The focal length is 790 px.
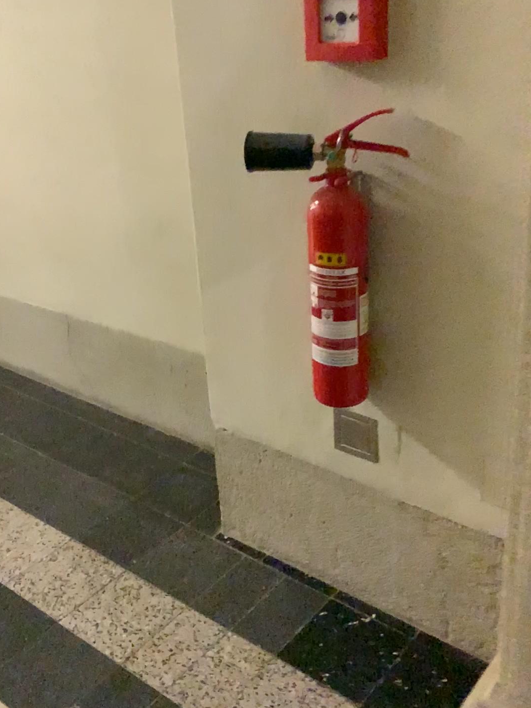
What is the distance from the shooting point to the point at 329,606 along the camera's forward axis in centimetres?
175

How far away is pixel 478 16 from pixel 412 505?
35.2 inches

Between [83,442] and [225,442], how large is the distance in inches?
28.5

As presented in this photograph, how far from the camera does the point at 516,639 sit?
110 cm

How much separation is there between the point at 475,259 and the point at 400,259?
134 millimetres

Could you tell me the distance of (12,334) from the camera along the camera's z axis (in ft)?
9.27

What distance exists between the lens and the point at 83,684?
1585 millimetres

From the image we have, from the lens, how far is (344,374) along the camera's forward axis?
1466mm

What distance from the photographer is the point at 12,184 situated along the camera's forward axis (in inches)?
97.7

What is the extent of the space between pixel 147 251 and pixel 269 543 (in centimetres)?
86

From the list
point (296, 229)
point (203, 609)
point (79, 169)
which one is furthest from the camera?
point (79, 169)

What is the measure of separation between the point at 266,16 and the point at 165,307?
103 centimetres

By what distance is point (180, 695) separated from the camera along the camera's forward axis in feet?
5.09

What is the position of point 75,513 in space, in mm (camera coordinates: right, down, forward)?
(-498, 418, 2095)

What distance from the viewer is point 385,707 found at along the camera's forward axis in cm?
150

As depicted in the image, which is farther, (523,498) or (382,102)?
(382,102)

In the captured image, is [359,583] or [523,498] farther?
[359,583]

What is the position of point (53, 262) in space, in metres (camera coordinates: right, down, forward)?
(-0.67, -0.29, 2.50)

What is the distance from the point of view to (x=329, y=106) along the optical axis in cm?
133

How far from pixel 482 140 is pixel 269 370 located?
684mm

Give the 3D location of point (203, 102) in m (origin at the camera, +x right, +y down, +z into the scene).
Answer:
(-0.12, -0.48, 1.51)

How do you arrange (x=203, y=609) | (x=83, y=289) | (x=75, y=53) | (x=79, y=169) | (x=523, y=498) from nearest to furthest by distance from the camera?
(x=523, y=498), (x=203, y=609), (x=75, y=53), (x=79, y=169), (x=83, y=289)

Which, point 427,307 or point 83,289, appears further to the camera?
point 83,289
